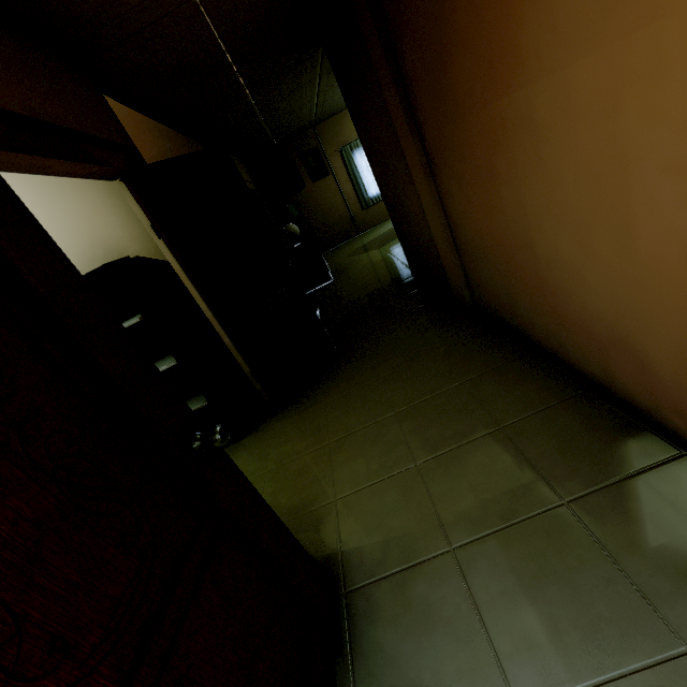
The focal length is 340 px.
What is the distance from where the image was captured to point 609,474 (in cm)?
142

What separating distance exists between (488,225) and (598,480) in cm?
145

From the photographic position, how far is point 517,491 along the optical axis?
153 centimetres

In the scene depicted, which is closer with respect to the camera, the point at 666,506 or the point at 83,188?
the point at 666,506

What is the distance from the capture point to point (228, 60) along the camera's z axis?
3162 mm

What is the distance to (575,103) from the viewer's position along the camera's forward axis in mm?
1118

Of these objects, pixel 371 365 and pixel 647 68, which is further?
pixel 371 365

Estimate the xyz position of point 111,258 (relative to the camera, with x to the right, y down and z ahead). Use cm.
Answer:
(-178, -65, 263)

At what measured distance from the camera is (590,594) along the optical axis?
3.72 ft

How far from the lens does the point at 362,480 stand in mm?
1983

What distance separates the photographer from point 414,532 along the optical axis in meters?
1.58

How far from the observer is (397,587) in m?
1.41

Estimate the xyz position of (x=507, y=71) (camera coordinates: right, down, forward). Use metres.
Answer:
(0.64, -1.07, 1.35)

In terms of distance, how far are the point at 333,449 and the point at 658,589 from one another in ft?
5.38

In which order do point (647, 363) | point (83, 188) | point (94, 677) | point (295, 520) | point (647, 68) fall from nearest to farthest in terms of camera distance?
point (94, 677)
point (647, 68)
point (647, 363)
point (295, 520)
point (83, 188)

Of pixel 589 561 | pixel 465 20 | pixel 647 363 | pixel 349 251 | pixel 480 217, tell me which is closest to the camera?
pixel 589 561

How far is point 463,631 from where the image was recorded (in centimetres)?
120

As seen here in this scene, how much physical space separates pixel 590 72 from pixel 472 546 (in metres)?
1.70

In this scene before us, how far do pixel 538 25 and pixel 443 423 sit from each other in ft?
5.89

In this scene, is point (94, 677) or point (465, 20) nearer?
point (94, 677)

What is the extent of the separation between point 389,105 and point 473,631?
3.15m

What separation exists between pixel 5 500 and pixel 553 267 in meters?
2.02

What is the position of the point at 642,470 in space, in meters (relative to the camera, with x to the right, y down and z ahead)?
(1.20, 0.51, 1.38)
